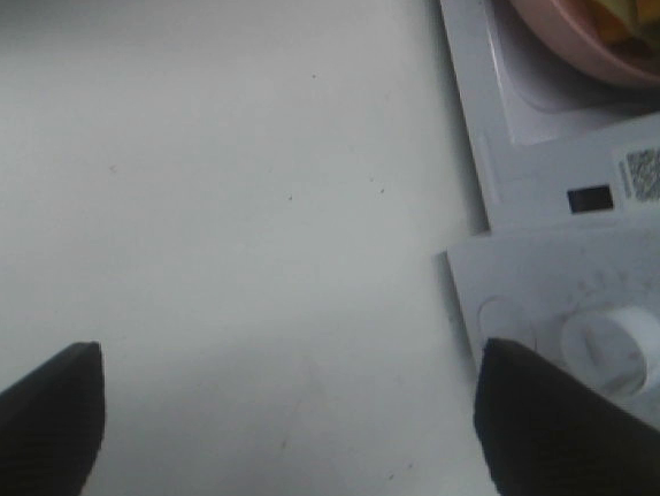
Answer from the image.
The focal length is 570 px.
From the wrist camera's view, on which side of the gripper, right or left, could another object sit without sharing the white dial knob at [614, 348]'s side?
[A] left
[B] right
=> [A]
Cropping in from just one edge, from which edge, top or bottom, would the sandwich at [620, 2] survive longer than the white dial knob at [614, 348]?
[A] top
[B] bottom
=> [B]
